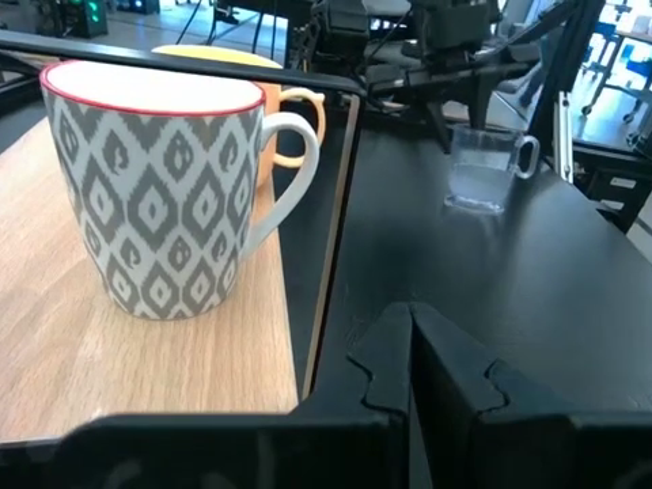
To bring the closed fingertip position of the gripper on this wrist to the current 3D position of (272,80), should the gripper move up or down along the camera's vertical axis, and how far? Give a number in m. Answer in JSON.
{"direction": "up", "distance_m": 0.059}

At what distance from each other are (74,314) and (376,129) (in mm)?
538

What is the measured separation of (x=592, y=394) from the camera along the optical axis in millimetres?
265

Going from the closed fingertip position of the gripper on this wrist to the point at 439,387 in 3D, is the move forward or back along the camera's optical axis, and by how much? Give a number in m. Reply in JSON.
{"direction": "back", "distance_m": 0.033}

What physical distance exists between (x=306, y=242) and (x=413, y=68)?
21.6cm

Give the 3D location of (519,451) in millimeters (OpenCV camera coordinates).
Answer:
(21, 22, 44)

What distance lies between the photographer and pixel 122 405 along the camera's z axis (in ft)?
0.599

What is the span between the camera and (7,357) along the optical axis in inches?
7.77

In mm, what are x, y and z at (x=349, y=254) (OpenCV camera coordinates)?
(21, 9, 373)

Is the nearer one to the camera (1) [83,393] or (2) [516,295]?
(1) [83,393]

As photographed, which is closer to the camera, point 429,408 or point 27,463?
point 429,408

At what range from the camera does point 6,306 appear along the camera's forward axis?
0.728 feet

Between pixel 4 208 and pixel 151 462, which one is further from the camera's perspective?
pixel 4 208

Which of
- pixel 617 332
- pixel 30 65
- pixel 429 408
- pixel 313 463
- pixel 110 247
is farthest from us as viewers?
pixel 30 65

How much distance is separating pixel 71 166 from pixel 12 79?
1.755 ft

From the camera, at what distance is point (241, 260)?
0.779 feet

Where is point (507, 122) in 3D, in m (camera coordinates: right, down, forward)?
(0.329, -0.220, 0.768)

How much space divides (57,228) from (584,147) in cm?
78.0

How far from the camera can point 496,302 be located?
341 millimetres

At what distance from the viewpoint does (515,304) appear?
13.39 inches

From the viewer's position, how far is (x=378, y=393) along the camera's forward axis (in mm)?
62

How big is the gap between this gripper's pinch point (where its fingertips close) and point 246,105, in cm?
12.1

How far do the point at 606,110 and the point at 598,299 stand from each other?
14.874ft

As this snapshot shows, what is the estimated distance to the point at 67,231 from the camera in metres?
0.278

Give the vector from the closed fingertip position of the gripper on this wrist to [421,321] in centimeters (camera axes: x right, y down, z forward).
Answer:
(-0.1, -0.4, -1.7)

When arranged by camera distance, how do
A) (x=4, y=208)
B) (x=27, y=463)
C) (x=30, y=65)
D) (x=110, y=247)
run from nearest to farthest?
(x=27, y=463) → (x=110, y=247) → (x=4, y=208) → (x=30, y=65)
